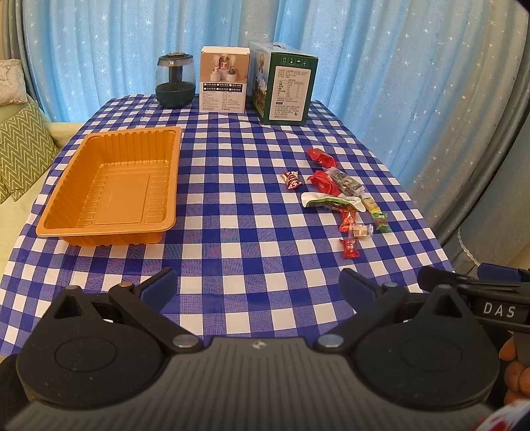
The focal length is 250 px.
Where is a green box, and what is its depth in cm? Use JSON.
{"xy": [282, 72], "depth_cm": 54.4}
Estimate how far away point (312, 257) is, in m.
0.36
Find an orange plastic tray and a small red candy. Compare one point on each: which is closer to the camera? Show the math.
Orange plastic tray: at (115, 195), depth ≈ 39.6 cm
Small red candy: at (350, 253), depth ≈ 35.7 cm
Compare the depths: 35.7 < 39.6
Closer to the camera: small red candy
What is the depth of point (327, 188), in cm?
45.9
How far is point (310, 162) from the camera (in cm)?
53.8
